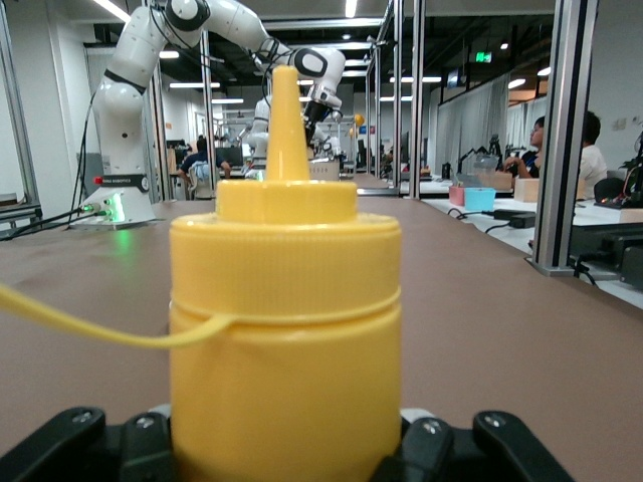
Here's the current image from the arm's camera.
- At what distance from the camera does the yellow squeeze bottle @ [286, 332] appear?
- 7.9 cm
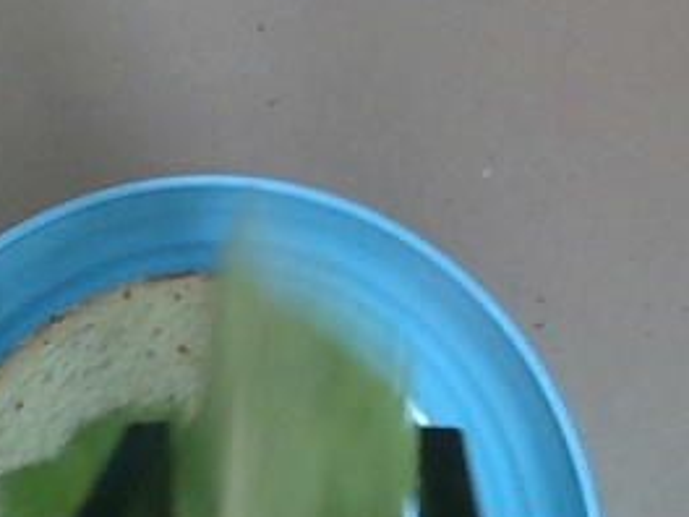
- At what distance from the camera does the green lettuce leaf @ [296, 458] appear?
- 18.4 cm
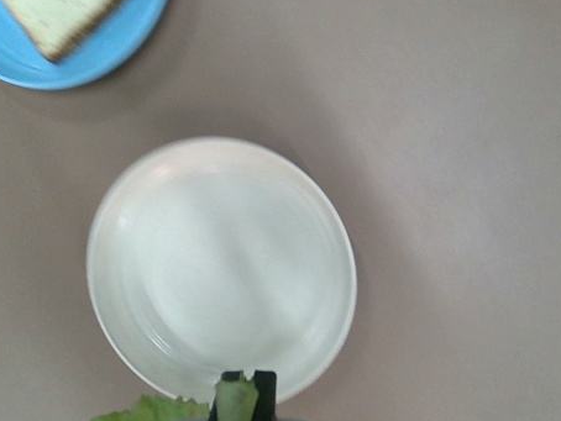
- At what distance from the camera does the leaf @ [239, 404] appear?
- 13.2 cm
